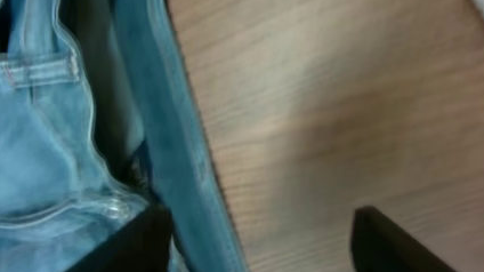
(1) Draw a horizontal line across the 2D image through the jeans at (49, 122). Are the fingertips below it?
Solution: yes
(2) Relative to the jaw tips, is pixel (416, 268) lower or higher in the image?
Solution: lower
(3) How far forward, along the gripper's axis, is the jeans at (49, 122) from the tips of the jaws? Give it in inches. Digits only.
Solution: 5.6
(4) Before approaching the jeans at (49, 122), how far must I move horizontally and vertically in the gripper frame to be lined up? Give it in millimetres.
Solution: 142 to the left; 52 down
